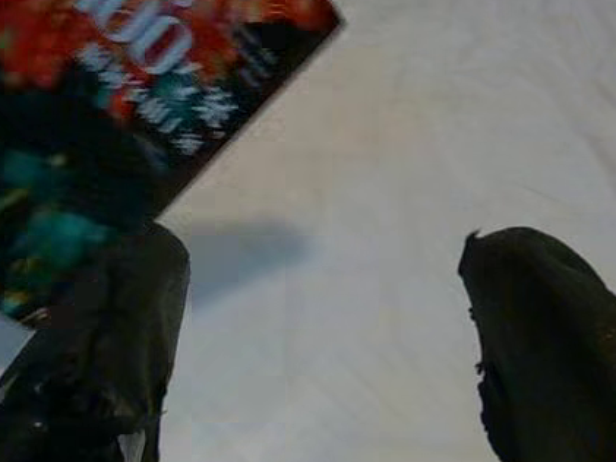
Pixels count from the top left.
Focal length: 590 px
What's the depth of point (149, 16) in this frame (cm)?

23.7 cm

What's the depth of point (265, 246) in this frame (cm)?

36.5 cm

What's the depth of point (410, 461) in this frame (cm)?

28.2 cm

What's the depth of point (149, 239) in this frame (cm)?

9.5 cm

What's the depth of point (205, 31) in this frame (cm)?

24.8 cm

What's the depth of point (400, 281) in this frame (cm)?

36.3 cm

